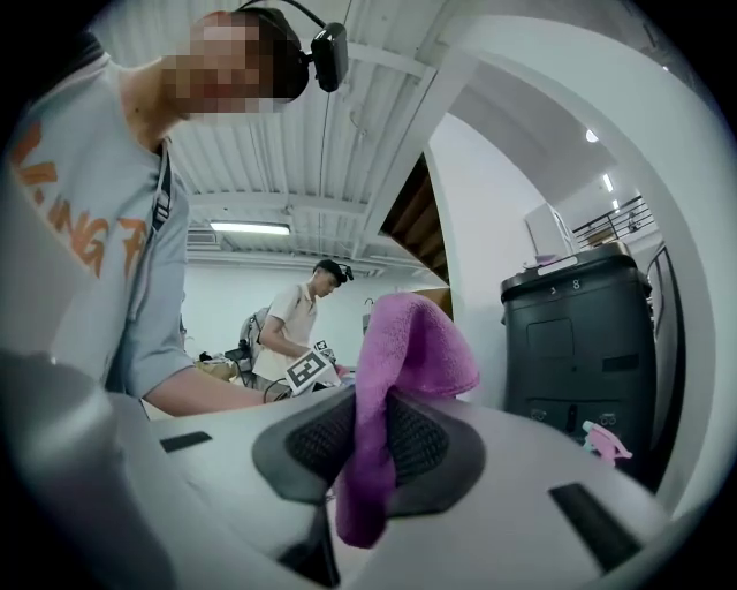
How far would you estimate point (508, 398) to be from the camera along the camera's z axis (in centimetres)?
50.3

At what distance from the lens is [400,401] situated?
84 mm

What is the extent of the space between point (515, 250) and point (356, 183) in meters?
1.817

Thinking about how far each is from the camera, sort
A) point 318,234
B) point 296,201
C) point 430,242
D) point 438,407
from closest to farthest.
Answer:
point 438,407, point 296,201, point 430,242, point 318,234

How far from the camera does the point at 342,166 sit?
1632mm

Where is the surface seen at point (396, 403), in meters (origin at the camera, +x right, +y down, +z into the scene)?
(0.014, 0.058, 0.087)

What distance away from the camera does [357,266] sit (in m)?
3.394

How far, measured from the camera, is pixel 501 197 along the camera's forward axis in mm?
1205

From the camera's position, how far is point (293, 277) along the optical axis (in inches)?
134.82

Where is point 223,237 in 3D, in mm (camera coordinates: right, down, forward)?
(-2797, -1168, 2633)

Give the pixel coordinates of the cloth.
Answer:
(405, 345)

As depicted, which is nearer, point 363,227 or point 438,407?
point 438,407

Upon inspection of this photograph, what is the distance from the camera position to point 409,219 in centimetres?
218.4

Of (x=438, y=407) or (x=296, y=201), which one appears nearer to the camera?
(x=438, y=407)

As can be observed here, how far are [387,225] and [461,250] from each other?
1.820 meters

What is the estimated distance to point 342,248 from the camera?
3.338 metres

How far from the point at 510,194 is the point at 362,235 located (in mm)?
1973

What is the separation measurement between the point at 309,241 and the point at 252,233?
104.9cm
